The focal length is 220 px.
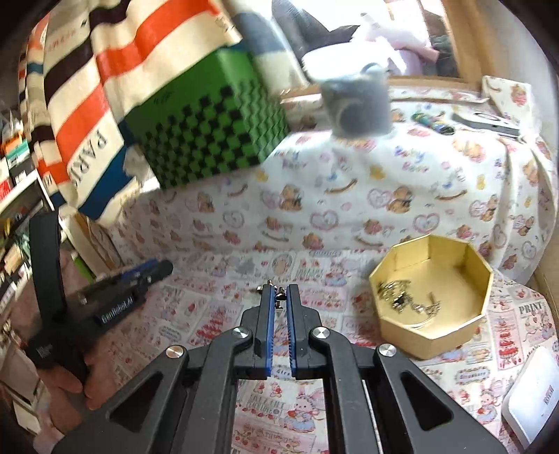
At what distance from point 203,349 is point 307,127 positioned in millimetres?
310

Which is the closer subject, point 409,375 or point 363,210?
point 409,375

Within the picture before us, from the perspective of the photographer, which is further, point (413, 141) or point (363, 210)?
point (363, 210)

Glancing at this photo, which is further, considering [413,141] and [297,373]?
[413,141]

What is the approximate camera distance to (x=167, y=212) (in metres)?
0.347

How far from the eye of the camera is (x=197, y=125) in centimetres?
19.9

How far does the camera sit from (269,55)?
18.0cm

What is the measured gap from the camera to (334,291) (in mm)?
235

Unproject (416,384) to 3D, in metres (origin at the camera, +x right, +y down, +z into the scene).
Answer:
(0.042, 0.046, 0.044)

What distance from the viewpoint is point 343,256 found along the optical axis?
0.270 metres

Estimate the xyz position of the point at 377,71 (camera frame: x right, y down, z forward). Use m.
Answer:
(0.097, -0.162, 0.150)

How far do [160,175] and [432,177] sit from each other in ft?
1.121

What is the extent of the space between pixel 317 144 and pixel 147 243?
434 mm

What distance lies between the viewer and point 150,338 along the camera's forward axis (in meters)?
0.238

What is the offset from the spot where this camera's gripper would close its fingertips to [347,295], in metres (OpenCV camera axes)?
(0.075, 0.031, 0.096)

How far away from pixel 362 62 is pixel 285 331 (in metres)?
0.284

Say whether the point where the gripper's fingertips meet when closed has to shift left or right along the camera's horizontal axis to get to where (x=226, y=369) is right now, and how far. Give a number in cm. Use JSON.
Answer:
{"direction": "left", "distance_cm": 1.8}

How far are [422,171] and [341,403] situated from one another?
8.54 inches

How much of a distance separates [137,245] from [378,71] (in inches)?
22.78

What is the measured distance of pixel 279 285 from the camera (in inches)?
10.52

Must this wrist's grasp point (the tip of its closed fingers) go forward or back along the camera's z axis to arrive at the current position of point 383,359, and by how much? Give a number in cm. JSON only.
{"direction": "back", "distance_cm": 7.2}

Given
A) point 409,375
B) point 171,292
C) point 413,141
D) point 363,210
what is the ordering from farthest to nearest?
1. point 171,292
2. point 363,210
3. point 413,141
4. point 409,375

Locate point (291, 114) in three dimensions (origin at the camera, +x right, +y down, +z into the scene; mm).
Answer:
(17, -184, 289)

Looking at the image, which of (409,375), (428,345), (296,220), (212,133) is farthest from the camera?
(296,220)

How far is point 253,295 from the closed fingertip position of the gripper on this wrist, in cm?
14.6

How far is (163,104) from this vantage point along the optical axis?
186 millimetres

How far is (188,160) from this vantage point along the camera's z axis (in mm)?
236
